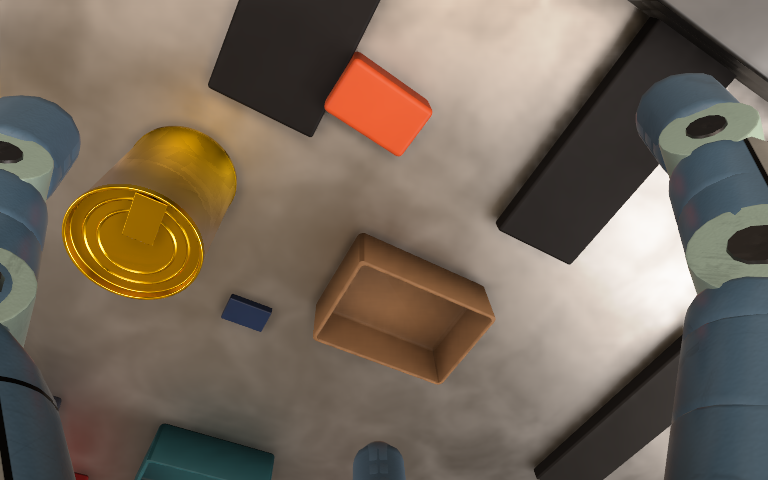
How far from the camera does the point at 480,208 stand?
12.50 inches

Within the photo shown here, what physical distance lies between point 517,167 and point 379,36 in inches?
4.46

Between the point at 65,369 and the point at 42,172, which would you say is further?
the point at 65,369

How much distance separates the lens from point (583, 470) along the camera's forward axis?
45.1 cm

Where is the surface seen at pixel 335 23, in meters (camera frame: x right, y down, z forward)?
(-0.024, -0.107, 0.245)

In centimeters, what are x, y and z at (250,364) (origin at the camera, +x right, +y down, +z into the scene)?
(-10.2, 9.5, 37.8)

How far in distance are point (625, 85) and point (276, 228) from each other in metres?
0.219

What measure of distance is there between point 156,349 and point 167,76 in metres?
0.202

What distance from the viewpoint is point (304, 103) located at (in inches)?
10.43

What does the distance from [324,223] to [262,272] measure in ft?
0.188

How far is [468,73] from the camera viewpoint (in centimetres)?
27.3

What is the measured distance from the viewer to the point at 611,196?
0.304 meters

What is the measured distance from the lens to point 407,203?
0.313 meters

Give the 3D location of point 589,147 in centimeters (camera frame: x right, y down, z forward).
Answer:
(11.8, -5.3, 28.6)

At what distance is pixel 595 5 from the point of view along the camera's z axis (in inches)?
10.16

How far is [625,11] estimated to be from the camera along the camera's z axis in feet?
0.854

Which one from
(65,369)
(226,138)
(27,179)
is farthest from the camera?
(65,369)

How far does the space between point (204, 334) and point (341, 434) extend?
15.1 cm

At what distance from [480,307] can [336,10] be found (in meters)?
0.193

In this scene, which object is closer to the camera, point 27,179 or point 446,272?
point 27,179

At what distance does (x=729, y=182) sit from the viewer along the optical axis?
7.9 centimetres

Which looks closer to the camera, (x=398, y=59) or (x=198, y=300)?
(x=398, y=59)

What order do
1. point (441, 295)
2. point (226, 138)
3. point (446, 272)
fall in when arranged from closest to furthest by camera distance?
point (226, 138) < point (441, 295) < point (446, 272)
